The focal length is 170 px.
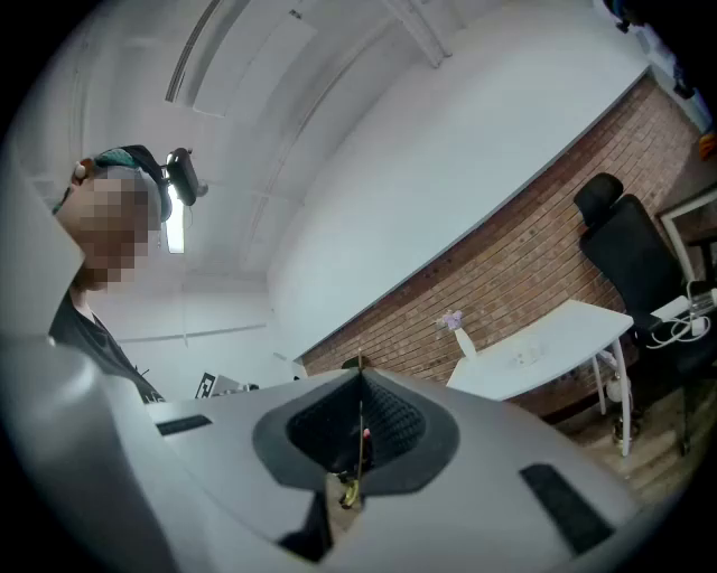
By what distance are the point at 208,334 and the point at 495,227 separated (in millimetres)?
3431

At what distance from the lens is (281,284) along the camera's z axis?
8.418ft

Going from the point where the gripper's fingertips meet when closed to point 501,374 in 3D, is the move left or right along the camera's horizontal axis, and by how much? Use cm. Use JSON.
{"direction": "right", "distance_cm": 60.8}

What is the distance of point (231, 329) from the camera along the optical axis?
7.213ft

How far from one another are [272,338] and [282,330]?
8.69 inches

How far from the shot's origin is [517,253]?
0.814 metres

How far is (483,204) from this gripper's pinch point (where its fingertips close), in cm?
116.2

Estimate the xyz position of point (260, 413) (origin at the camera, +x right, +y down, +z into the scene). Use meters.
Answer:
(-0.038, 0.049, 0.050)

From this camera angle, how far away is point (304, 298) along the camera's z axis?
2105mm

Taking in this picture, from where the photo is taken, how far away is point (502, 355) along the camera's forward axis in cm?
70.1

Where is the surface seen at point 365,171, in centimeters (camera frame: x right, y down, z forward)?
(4.9, -106.4, 139.7)

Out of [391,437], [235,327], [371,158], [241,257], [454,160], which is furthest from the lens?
[241,257]

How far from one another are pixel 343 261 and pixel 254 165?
1.528 metres

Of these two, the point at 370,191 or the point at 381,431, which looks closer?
the point at 381,431

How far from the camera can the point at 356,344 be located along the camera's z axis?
1.720 metres

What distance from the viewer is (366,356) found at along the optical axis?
1.628 m

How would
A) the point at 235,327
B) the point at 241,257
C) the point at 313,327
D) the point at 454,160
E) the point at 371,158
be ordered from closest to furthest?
the point at 454,160 < the point at 371,158 < the point at 313,327 < the point at 235,327 < the point at 241,257

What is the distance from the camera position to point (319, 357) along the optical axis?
2.179 metres

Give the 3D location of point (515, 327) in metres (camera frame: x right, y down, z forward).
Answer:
(0.967, 0.257, 0.819)

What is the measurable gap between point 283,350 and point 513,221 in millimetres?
3168

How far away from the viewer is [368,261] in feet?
4.630

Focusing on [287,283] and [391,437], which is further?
[287,283]

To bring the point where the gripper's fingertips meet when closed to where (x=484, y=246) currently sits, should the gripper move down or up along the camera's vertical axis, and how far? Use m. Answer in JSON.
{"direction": "up", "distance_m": 0.312}

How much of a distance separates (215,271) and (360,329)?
271.0 cm

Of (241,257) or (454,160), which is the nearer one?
(454,160)

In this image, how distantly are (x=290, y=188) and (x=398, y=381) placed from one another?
244.1 cm

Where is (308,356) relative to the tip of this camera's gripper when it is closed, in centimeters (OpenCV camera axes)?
(-77.1, 100.5, 226.9)
